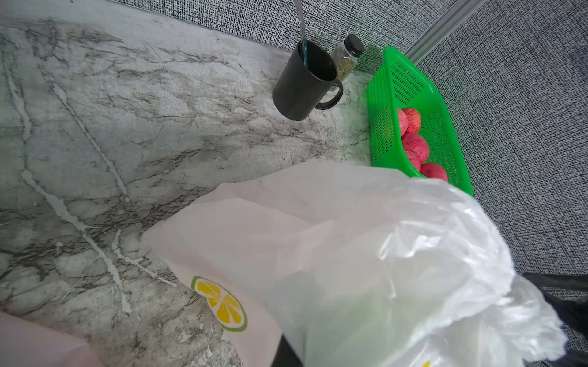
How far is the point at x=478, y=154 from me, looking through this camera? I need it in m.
The camera is 0.563 metres from the point at x=478, y=154.
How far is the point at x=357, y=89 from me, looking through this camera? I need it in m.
The camera is 0.551 metres from the point at x=357, y=89.
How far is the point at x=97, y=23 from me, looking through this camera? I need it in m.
The camera is 0.260 metres from the point at x=97, y=23.
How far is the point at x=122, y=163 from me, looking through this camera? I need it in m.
The camera is 0.226 metres from the point at x=122, y=163.
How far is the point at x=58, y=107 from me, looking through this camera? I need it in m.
The camera is 0.214 metres from the point at x=58, y=107.
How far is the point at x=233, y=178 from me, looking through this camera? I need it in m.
The camera is 0.286 metres from the point at x=233, y=178.
